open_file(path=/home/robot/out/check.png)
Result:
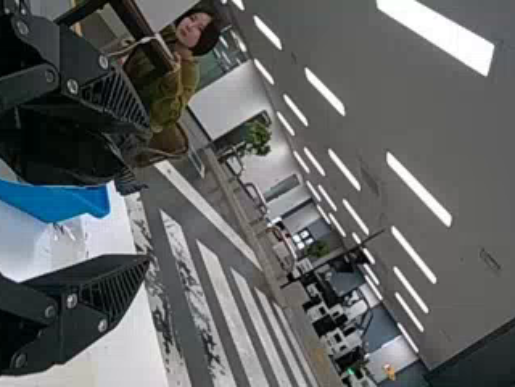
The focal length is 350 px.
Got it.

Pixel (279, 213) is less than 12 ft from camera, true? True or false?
false
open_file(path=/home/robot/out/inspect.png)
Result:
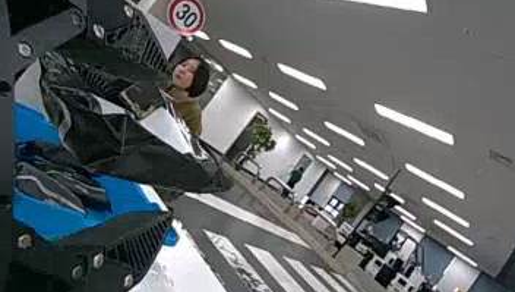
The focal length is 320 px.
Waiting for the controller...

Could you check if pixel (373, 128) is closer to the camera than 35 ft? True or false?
true
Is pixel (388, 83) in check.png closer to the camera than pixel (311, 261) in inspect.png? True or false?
true
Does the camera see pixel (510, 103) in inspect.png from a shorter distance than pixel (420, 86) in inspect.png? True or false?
true
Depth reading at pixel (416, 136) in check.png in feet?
12.5 ft
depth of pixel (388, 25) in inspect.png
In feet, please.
9.6 ft
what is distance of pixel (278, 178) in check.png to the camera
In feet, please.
23.7 ft
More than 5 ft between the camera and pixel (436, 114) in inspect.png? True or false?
true
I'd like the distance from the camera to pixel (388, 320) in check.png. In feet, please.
29.3 ft
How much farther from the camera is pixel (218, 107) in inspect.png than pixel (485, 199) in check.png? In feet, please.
15.1 ft
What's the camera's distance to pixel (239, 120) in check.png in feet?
22.5 ft
